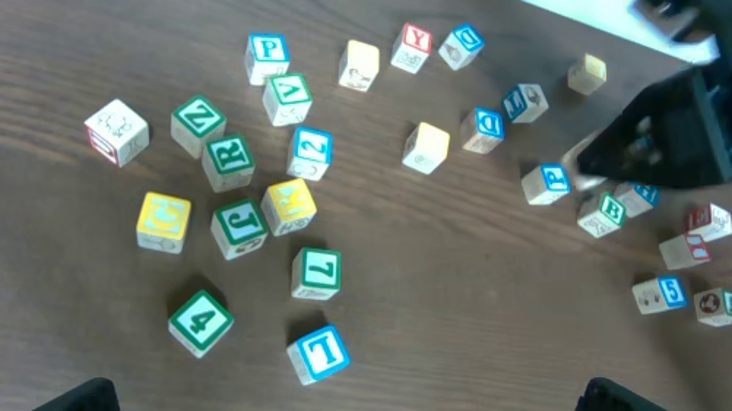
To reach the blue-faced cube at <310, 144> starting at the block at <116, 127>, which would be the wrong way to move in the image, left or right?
left
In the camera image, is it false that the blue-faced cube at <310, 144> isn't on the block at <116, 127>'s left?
no
